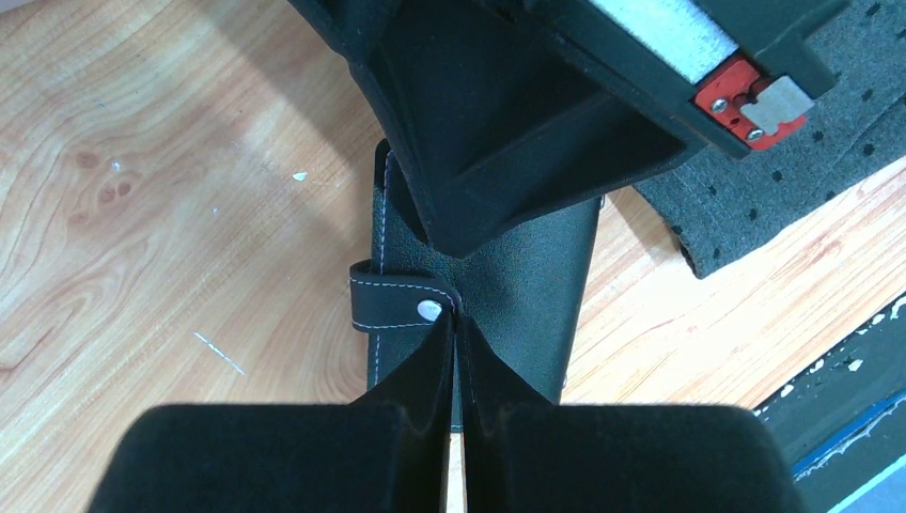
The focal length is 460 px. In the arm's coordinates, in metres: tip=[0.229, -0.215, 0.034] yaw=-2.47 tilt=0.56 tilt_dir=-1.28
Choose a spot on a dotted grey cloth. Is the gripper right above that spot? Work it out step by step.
Dotted grey cloth: pixel (728, 202)
Where the gripper would land: (444, 287)
Gap right in the picture ≈ 0.102 m
Gap up in the picture ≈ 0.033 m
Picture right, in the arm's axes = (cos(yaw), sin(yaw)) = (cos(-2.47), sin(-2.47)) = (-0.783, -0.622)
Picture up, in the arm's axes = (-sin(yaw), cos(yaw)) = (0.622, -0.783)
Move = gap right × picture right + gap up × picture up = 0.102 × (-0.783, -0.622) + 0.033 × (0.622, -0.783) = (-0.059, -0.089) m
Target = tip + move = (0.229, -0.215) + (-0.059, -0.089) = (0.170, -0.304) m
Length of the move = √((-0.059)² + (-0.089)²) = 0.107 m
Lined up (within 0.02 m)? 0.107 ≥ 0.02, so no
